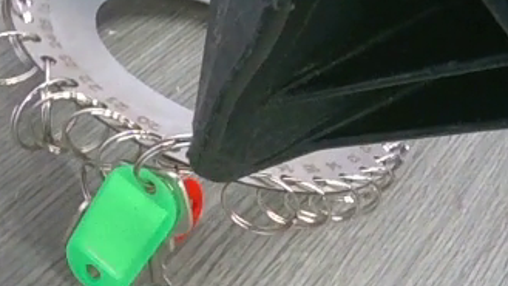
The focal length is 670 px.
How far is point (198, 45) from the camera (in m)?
0.265
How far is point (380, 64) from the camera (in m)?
0.117
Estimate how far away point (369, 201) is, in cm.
23.6
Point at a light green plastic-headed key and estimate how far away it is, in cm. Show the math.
Position in the image: (132, 214)
Endpoints: (88, 205), (157, 253)
Size in pixels = sqrt((157 - 88)**2 + (253 - 205)**2) = 84 px
Physical size ~ 2.3 cm
Depth = focal length * physical size / size in pixels = 670 * 2.3 / 84 = 18.3 cm
